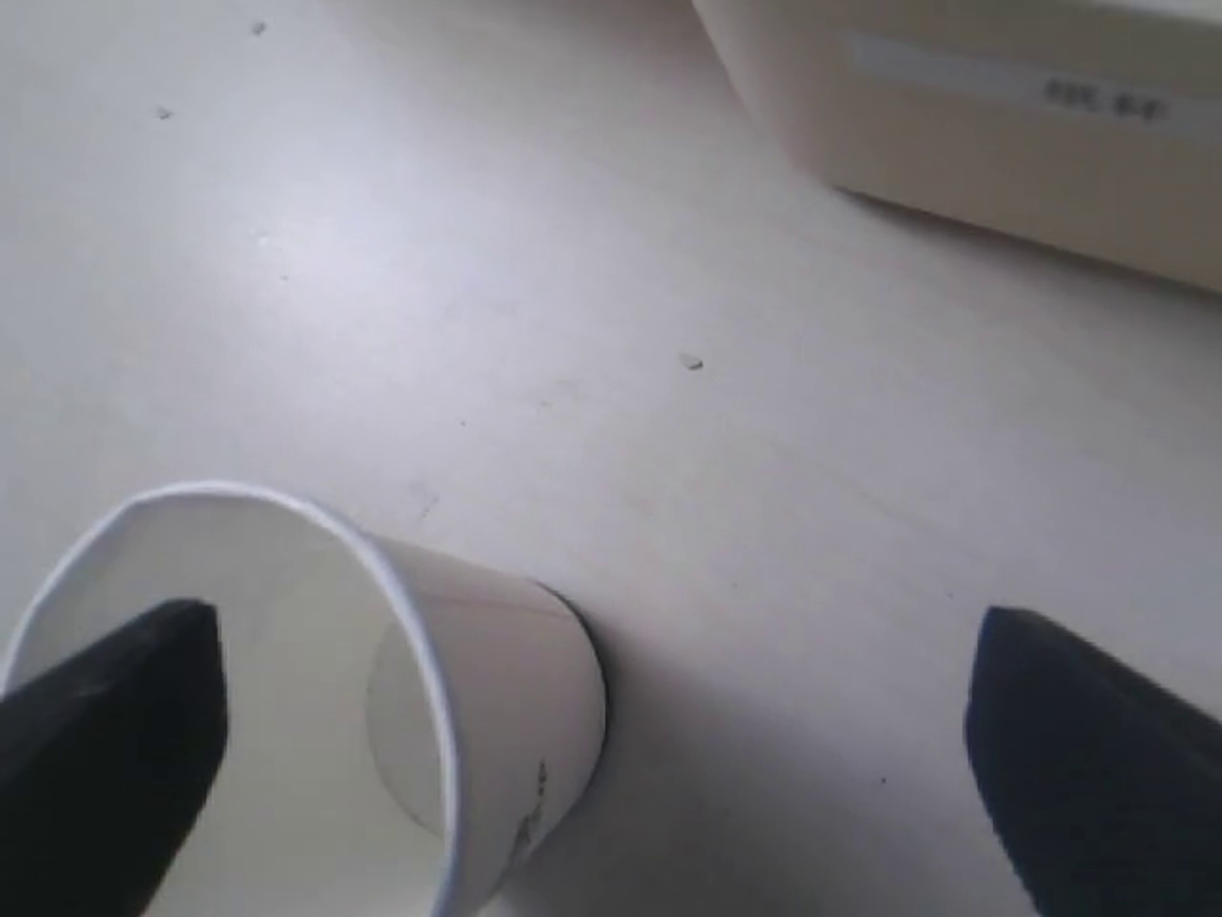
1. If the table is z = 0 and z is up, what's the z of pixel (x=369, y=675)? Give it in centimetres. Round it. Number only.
0
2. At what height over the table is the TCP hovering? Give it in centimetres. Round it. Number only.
7
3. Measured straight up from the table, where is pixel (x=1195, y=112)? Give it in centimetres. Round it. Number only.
7
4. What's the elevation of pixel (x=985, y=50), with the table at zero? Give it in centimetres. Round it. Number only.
8
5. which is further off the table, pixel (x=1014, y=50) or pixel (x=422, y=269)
pixel (x=1014, y=50)
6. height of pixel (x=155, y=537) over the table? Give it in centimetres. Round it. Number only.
8
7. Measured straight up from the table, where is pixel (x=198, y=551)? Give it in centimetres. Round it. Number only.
7
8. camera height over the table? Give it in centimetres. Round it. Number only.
19
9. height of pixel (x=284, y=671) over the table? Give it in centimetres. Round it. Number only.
3
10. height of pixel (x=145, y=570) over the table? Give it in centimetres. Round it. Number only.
7
